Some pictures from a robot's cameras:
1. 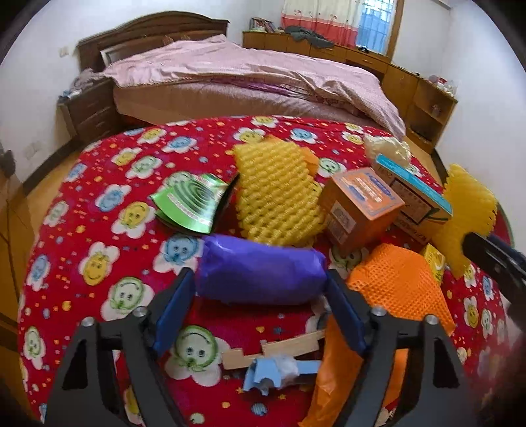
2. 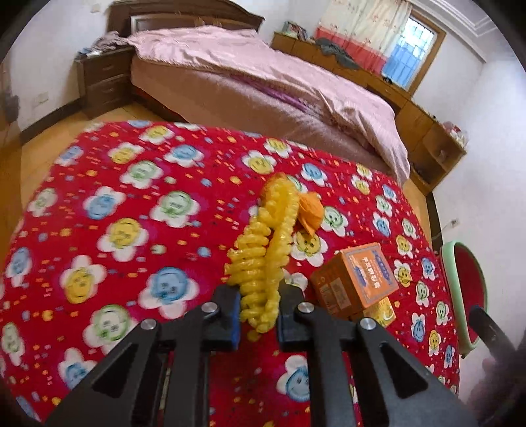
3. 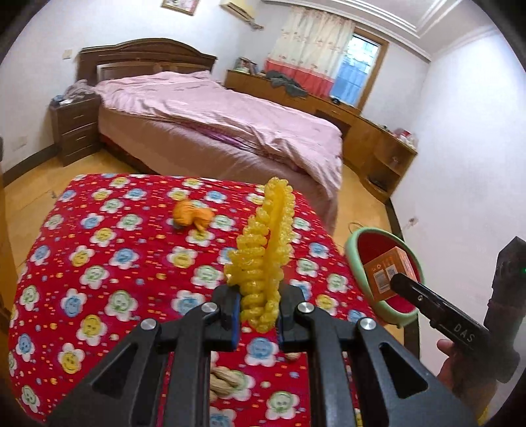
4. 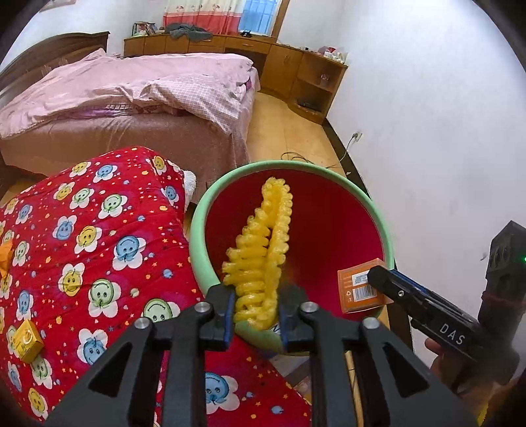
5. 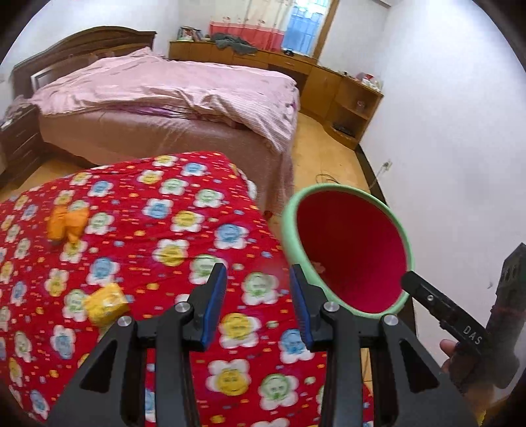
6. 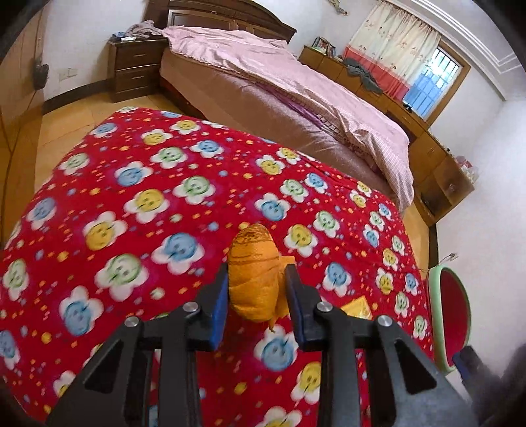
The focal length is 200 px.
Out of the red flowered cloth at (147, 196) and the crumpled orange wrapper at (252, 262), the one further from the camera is the red flowered cloth.
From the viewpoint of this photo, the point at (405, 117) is 2.05 meters away.
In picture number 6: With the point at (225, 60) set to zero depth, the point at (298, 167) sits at -0.59 meters.
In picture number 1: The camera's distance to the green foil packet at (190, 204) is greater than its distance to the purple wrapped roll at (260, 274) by 0.05 meters.
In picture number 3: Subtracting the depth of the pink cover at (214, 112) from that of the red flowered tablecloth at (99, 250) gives -0.78 meters.
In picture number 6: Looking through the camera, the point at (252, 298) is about 0.10 meters away.
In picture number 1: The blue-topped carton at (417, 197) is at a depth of 0.13 meters.
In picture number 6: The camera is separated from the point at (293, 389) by 0.12 meters.
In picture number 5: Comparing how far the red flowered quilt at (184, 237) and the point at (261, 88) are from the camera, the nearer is the red flowered quilt at (184, 237).
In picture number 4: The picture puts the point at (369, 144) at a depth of 1.24 meters.
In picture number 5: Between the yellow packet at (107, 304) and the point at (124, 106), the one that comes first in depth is the yellow packet at (107, 304).
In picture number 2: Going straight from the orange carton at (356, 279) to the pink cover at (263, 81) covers 0.88 meters.
